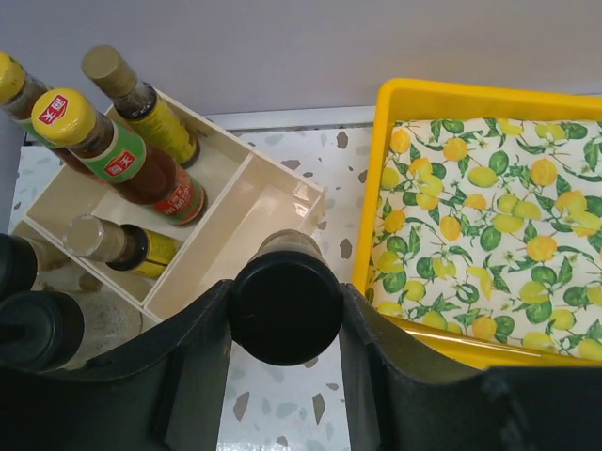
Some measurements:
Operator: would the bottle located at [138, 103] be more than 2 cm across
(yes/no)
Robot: yes
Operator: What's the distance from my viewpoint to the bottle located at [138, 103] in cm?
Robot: ~29.6 cm
